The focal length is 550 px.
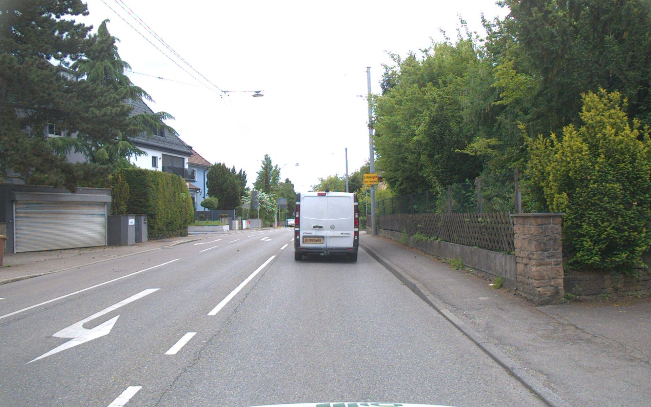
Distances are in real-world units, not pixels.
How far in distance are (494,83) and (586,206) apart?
6147 mm

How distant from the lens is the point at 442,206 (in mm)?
14506

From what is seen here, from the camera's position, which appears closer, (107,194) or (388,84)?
(388,84)

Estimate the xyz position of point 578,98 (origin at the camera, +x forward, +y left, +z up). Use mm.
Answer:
(10799, -4888, 1911)

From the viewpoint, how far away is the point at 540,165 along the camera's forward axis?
926 centimetres

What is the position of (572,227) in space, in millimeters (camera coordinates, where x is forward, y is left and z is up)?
(8445, -3723, -400)

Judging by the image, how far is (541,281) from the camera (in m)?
8.07

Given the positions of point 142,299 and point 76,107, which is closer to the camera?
point 142,299

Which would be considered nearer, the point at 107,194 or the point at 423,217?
the point at 423,217

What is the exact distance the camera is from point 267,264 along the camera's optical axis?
14.8 metres

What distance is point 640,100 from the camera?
994cm

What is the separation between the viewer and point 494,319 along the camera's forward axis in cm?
724

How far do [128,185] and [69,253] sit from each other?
5.53m

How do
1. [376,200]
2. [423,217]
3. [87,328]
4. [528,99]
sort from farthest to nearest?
[376,200] → [423,217] → [528,99] → [87,328]

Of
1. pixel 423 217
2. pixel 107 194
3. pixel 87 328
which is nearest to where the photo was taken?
pixel 87 328

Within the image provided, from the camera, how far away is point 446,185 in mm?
15602

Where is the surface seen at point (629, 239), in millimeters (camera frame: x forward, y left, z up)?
(8498, -4630, -587)

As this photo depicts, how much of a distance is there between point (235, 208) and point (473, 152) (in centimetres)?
5229

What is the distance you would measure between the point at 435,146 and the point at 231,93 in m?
14.0

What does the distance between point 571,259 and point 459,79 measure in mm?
10295

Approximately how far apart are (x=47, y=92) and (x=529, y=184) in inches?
697

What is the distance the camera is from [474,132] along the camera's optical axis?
14923 millimetres

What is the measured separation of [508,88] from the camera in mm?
12261
